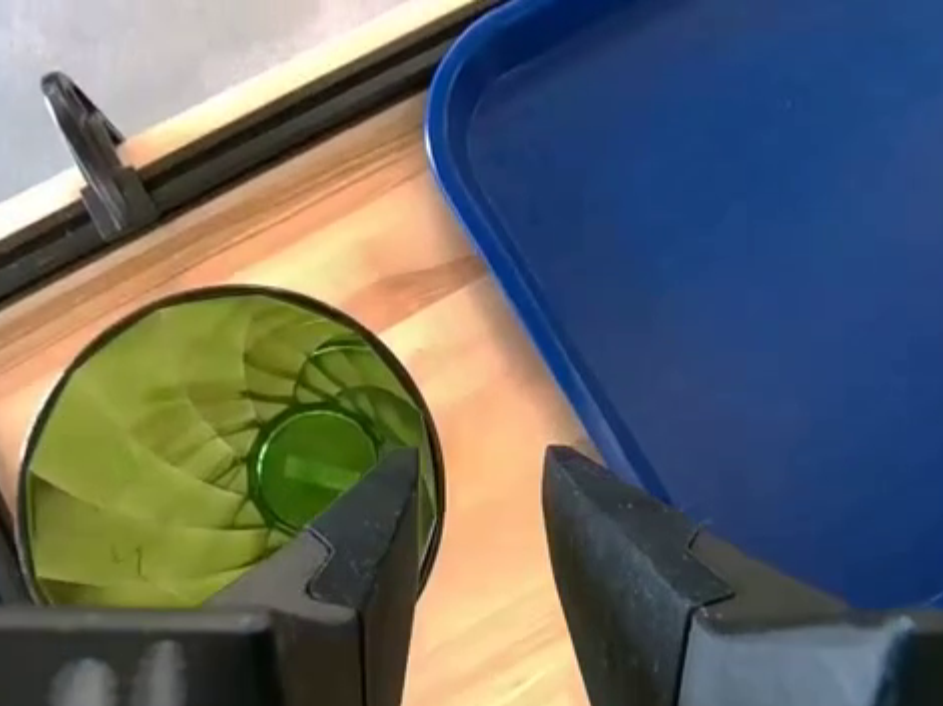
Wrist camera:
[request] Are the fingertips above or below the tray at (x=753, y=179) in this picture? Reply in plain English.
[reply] In the picture, the fingertips are below the tray at (x=753, y=179).
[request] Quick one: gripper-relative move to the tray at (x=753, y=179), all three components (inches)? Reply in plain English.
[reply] 5.9 inches right, 1.3 inches up and 9.3 inches forward.
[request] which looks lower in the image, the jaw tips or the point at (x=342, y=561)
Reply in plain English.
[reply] In the image, the point at (x=342, y=561) appears lower than the jaw tips.
